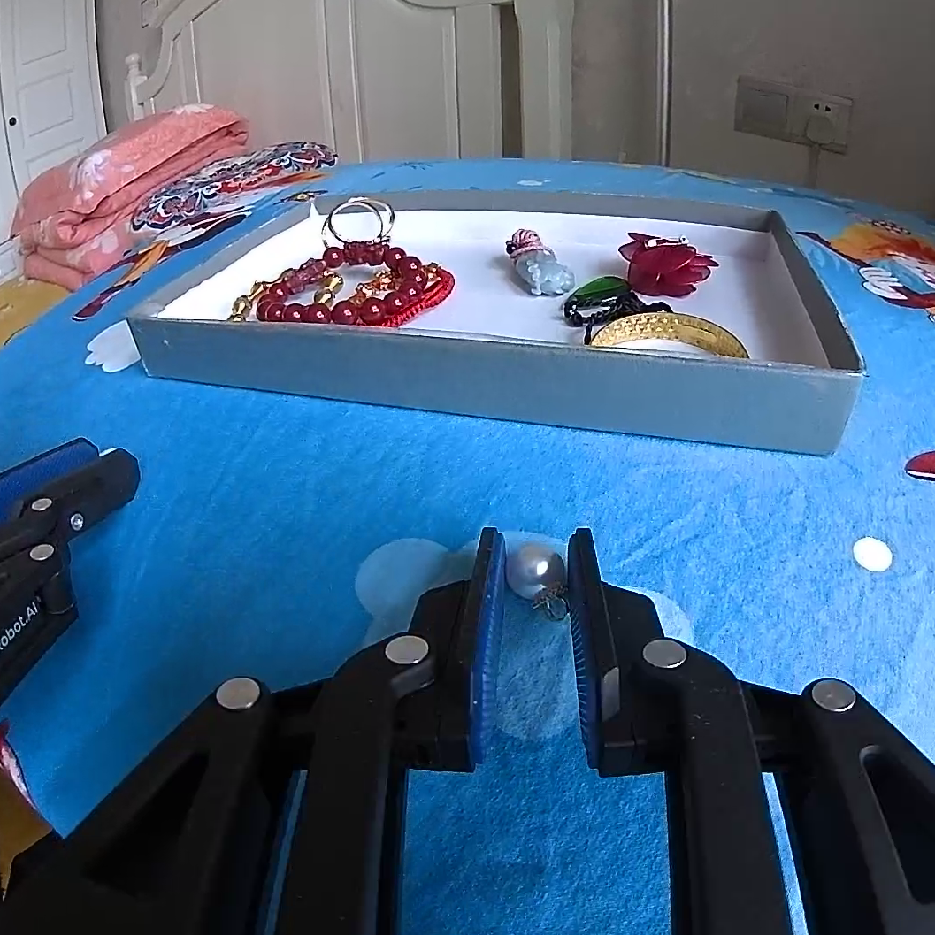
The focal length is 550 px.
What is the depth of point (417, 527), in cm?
14.3
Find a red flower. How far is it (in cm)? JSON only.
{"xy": [663, 267], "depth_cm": 23.0}
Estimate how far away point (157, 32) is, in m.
1.046
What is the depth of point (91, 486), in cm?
12.6
